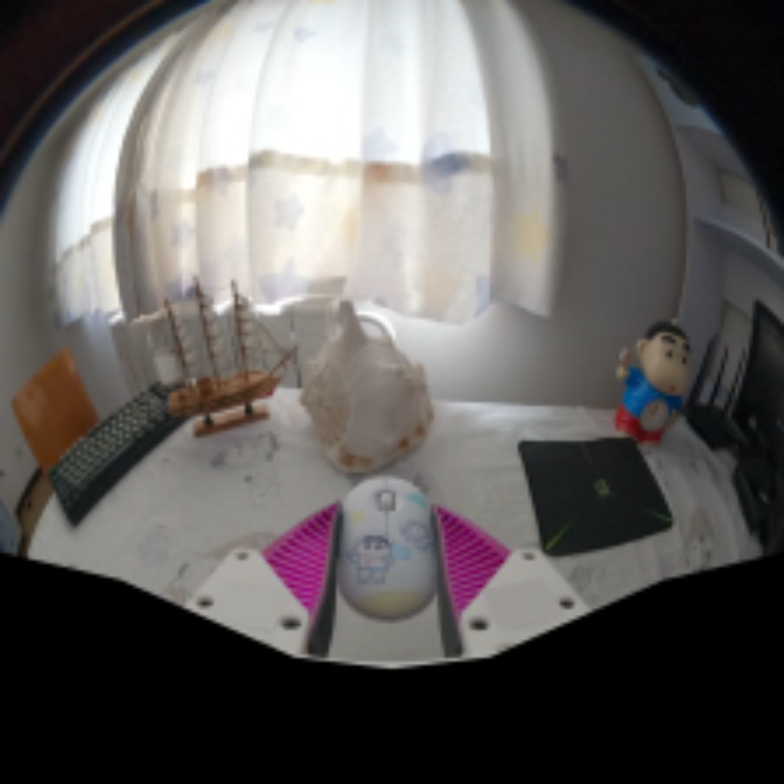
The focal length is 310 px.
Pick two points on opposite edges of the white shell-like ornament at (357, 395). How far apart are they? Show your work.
Actual size ≈ 17.5 cm
Opposite edges: (320, 358), (411, 450)
Size in the image = √((411 − 320)² + (450 − 358)²) = 129 px
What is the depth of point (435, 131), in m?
0.389
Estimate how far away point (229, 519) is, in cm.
29.6
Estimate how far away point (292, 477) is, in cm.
36.5
